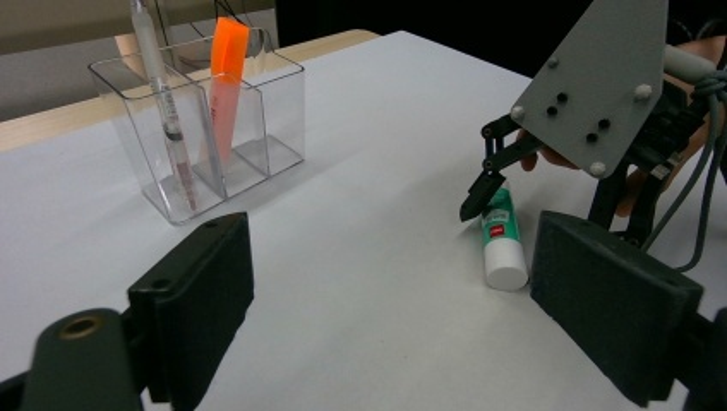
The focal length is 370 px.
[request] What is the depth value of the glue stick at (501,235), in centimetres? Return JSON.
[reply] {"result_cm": 25.8}
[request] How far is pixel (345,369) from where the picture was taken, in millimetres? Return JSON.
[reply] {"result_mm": 206}
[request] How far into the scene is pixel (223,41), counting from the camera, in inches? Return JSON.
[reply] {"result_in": 10.0}
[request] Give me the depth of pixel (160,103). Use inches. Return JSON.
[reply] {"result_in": 8.4}
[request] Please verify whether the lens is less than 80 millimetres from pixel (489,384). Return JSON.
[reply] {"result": false}
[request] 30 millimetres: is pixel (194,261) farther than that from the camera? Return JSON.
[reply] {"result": true}
